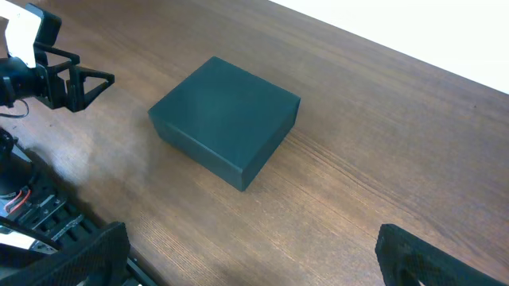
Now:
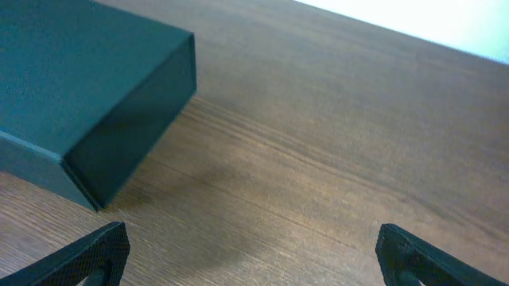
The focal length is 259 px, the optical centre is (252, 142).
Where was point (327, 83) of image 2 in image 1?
[385, 126]
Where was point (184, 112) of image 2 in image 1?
[285, 139]
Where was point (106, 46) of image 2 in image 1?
[254, 106]
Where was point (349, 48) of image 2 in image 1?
[412, 95]
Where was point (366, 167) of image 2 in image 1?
[398, 193]
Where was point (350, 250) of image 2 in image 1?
[373, 239]
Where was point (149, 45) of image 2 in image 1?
[276, 107]
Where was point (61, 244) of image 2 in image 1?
[227, 204]
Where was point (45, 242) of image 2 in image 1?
[220, 202]
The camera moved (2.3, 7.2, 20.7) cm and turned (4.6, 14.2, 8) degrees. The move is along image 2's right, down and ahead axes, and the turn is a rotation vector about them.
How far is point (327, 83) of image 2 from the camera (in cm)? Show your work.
Same point in image 1: (385, 126)
Lens distortion: small
With the camera's turn undone = (385, 126) rotated by (-4.6, -14.2, -8) degrees = (310, 135)
Parallax in y = 135 - 83 = 52 px
Pixels from centre = 135 - 142 = -7 px
Depth = (focal length * move down - pixels from centre * move ahead) / parallax = (259 * 7.2 - (-7) * 20.7) / 52 = (1864.8 - (-144.9)) / 52 = 2009.7 / 52 = 38.6 cm
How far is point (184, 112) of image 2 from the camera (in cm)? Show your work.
Same point in image 1: (285, 139)
Lens distortion: small
With the camera's turn undone = (285, 139) rotated by (-4.6, -14.2, -8) degrees = (221, 160)
Parallax in y = 160 - 112 = 48 px
Pixels from centre = 160 - 142 = 18 px
Depth = (focal length * move down - pixels from centre * move ahead) / parallax = (259 * 7.2 - 18 * 20.7) / 48 = (1864.8 - 372.6) / 48 = 1492.2 / 48 = 31.1 cm
